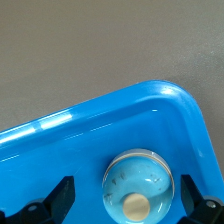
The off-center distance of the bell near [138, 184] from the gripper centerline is 1.0 cm right.
